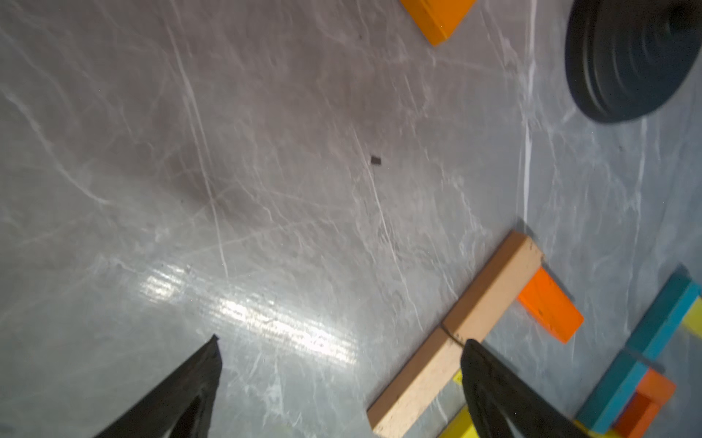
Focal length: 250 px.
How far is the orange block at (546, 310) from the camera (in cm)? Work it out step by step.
Actual size: about 3.2 cm
Edge pixels: (536, 320), (565, 294)
Apparent size = sqrt((565 - 536)^2 + (320 - 294)^2) = 39 px
Depth = focal length * actual size / apparent size = 250 * 3.2 / 39 = 20.5 cm
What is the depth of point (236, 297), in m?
0.148
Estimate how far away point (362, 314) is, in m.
0.174
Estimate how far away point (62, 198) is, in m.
0.115
